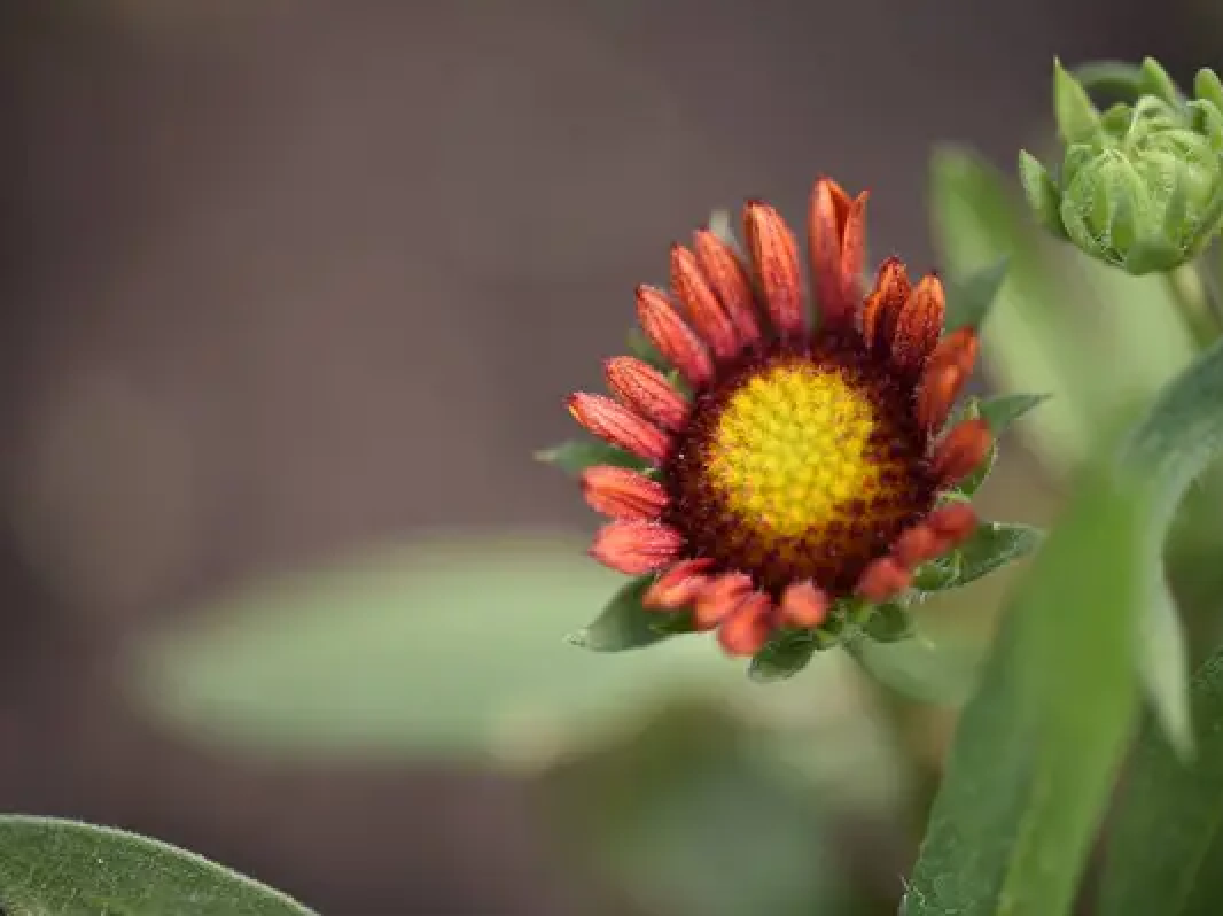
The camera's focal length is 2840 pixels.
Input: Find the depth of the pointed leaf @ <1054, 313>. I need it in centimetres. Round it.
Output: About 29 cm
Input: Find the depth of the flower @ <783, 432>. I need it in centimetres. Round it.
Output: About 22 cm
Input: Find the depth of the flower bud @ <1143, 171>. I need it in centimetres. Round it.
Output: About 21 cm
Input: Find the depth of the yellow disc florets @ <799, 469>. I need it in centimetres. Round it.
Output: About 22 cm
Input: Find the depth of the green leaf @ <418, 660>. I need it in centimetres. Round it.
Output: About 31 cm
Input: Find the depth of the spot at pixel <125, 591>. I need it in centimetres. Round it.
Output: About 39 cm
